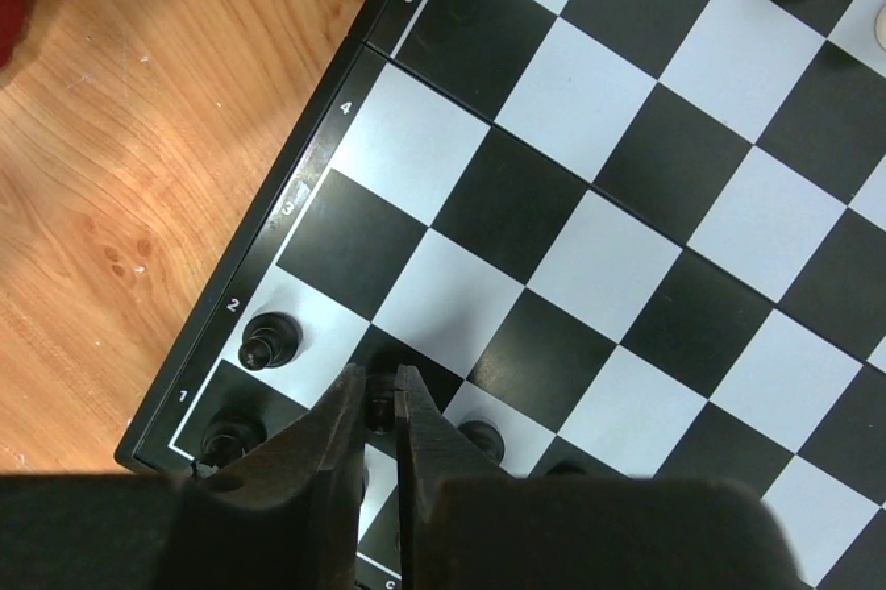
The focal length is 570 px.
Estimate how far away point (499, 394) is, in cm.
16.4
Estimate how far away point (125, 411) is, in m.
0.185
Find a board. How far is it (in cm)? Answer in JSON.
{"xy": [608, 208], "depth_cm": 15.5}
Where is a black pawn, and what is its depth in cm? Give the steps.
Position in the image: (271, 333)
Edge pixels: (242, 342), (299, 342)
Span in the image = 299 - 242 = 57 px
Actual span ~ 1.5 cm
Depth = focal length * actual span / span in the image = 570 * 1.5 / 57 = 15.0 cm
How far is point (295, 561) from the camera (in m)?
0.062
